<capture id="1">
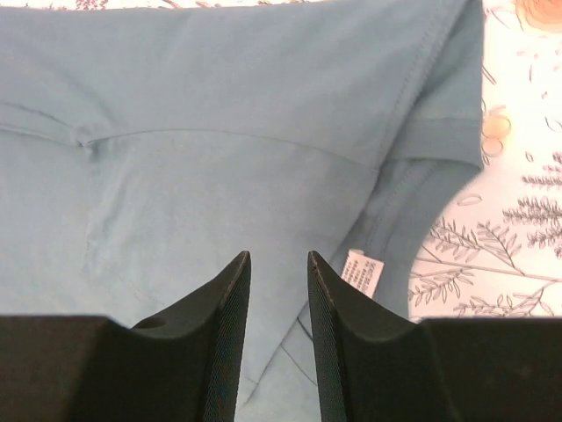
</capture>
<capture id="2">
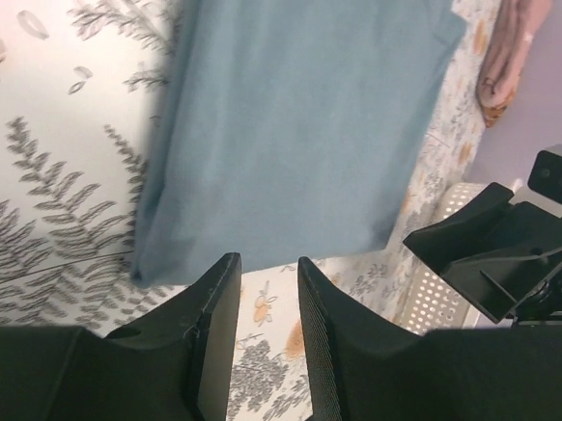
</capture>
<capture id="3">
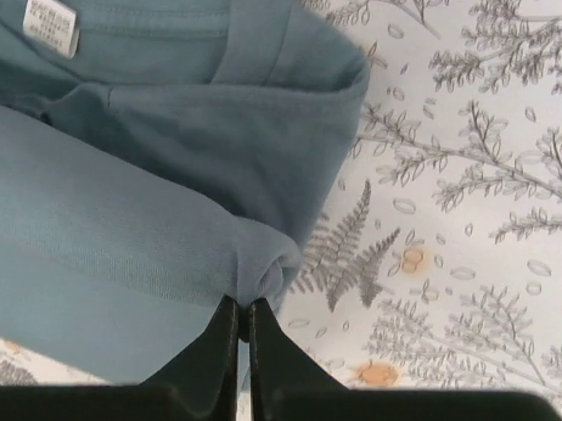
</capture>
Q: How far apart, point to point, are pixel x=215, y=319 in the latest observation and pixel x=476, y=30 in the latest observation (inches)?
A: Around 5.6in.
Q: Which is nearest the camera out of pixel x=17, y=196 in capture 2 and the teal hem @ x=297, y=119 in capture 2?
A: Pixel x=17, y=196 in capture 2.
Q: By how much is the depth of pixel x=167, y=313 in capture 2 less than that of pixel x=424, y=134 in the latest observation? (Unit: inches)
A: 4.6in.
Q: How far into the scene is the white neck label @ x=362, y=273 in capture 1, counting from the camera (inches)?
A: Around 8.4in.
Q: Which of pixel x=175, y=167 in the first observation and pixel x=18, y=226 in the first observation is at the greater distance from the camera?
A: Pixel x=18, y=226 in the first observation.
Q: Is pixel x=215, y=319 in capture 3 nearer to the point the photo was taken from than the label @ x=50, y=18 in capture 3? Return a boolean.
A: True
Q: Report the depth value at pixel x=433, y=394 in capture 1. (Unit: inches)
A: Around 1.3in.
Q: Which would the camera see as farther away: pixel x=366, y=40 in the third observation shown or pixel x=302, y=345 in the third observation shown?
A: Pixel x=302, y=345 in the third observation shown.
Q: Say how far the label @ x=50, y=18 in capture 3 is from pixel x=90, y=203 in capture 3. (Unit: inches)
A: Around 4.0in.
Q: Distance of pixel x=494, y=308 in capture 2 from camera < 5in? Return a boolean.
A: False
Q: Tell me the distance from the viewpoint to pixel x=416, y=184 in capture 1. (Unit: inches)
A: Around 7.6in.
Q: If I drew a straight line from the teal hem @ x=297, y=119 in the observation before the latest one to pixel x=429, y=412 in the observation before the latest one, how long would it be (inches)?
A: Around 7.3in.
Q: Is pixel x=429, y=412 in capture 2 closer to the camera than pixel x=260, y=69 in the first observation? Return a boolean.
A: True
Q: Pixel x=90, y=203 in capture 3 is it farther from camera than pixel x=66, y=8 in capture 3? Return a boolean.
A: False
